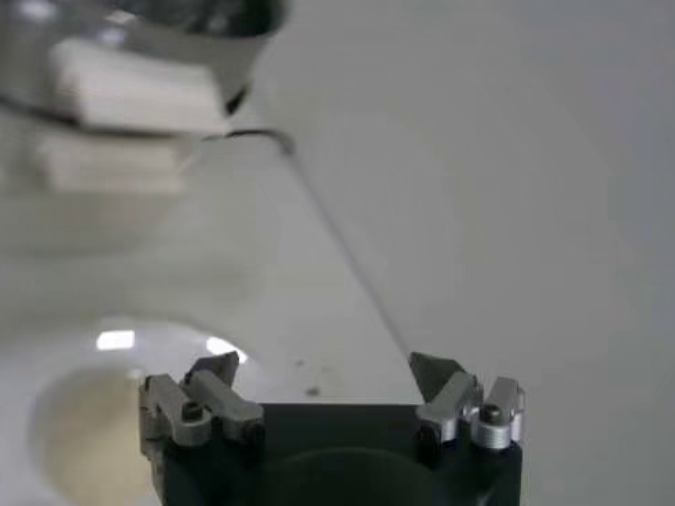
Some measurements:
estimated depth of the spot at pixel (506, 264): 466 millimetres
deeper object, the spot at pixel (6, 176) vs the spot at pixel (549, 125): the spot at pixel (549, 125)
greater camera distance (the spot at pixel (488, 26), the spot at pixel (668, 113)): the spot at pixel (488, 26)
measured distance the spot at pixel (506, 264) to the spot at pixel (668, 113): 179 millimetres
